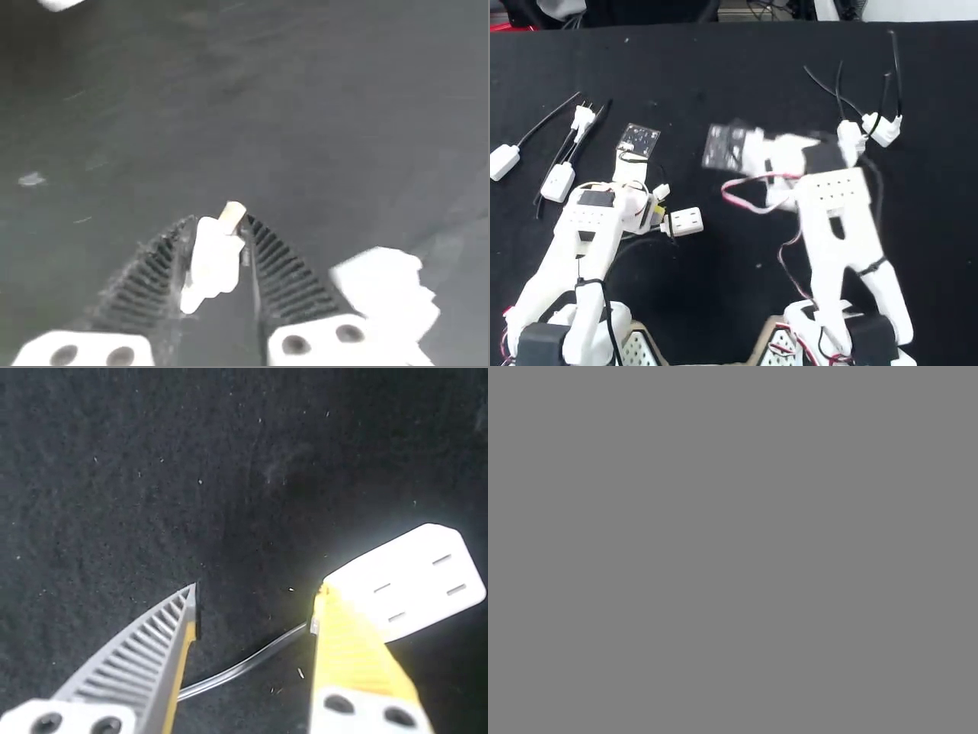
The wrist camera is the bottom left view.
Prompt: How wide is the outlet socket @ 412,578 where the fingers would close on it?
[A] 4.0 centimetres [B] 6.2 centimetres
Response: [A] 4.0 centimetres

